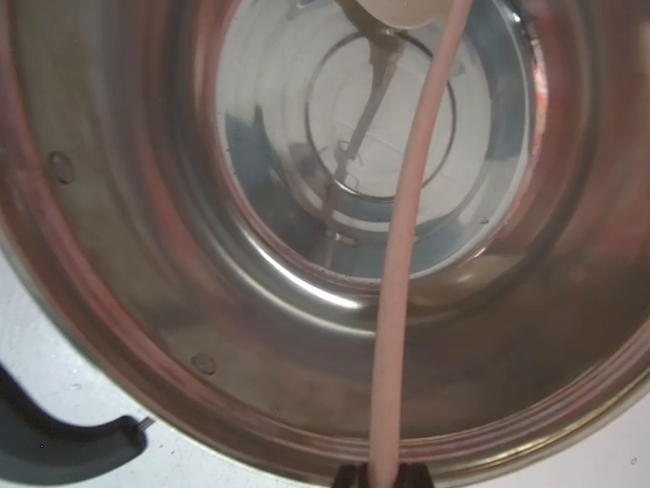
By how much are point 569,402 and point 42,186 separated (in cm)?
19.1

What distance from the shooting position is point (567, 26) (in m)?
0.190

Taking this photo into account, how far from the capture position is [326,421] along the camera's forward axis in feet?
0.469

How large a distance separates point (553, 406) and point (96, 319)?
0.158 metres

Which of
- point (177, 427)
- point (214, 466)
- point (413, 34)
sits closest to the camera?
point (177, 427)

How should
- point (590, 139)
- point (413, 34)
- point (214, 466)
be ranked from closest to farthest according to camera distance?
point (590, 139) < point (413, 34) < point (214, 466)

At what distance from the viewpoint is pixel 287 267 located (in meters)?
0.237

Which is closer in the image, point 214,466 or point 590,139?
point 590,139

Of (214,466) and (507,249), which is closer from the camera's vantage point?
(507,249)

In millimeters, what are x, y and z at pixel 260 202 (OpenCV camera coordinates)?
(-33, -21, 236)

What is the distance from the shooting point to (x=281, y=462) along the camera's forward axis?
0.131m

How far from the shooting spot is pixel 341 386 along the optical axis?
6.33 inches

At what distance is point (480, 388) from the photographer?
6.14 inches

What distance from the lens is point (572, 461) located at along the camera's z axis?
27.5 centimetres

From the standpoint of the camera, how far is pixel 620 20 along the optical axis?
165 mm

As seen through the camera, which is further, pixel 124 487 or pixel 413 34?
pixel 124 487

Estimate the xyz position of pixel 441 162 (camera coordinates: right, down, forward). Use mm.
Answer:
(70, -45, 234)

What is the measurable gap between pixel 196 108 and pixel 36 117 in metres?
0.083

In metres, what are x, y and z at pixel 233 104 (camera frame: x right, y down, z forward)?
(-0.046, -0.068, 0.229)

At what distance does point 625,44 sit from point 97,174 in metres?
0.225

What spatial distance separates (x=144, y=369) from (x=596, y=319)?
172 millimetres

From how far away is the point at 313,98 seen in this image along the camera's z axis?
0.230m

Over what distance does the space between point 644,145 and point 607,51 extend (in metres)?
0.047
